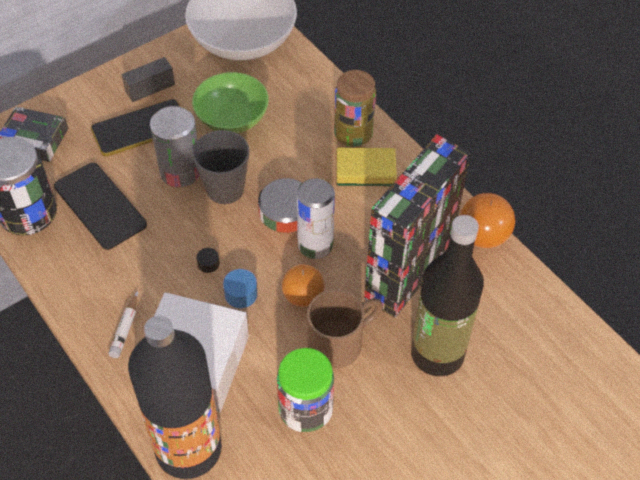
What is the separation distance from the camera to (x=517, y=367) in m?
1.366

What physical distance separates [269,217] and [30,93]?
0.606 m

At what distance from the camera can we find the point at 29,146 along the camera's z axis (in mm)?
1416

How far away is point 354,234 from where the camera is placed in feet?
4.908

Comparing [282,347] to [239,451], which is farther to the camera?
[282,347]

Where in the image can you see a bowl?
(240, 26)

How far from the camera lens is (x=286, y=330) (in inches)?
55.03

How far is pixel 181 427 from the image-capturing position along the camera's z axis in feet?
3.751

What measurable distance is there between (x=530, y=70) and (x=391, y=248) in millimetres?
1487

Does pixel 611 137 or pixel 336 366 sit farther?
pixel 611 137

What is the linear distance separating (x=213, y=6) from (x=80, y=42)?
256mm

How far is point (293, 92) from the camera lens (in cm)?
166.6

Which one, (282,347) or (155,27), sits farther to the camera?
(155,27)

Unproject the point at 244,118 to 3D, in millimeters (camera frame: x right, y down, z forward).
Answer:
(-125, -201, 1626)

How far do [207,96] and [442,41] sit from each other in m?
1.212

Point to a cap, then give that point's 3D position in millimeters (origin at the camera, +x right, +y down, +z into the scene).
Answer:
(208, 260), at (-163, 30, 1443)

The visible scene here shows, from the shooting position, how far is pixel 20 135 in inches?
61.67

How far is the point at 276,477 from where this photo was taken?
127.1 cm

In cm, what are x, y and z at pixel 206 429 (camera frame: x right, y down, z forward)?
(-13.7, 22.8, 118.7)
